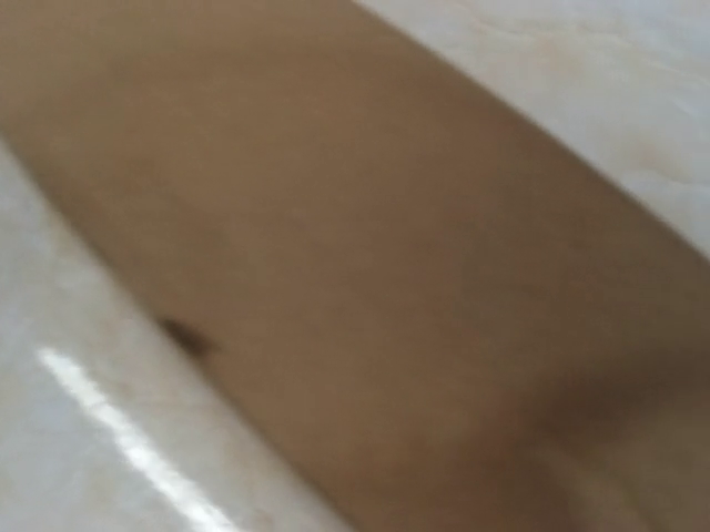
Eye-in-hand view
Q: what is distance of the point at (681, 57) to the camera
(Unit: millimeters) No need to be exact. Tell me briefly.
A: Depth: 171mm.
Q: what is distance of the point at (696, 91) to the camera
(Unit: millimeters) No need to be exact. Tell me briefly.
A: Depth: 167mm.
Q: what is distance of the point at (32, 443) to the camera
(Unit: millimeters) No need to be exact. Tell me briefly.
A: Depth: 155mm.
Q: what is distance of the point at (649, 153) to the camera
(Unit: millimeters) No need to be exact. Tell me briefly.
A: Depth: 163mm.
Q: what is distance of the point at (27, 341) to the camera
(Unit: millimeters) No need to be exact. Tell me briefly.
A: Depth: 165mm.
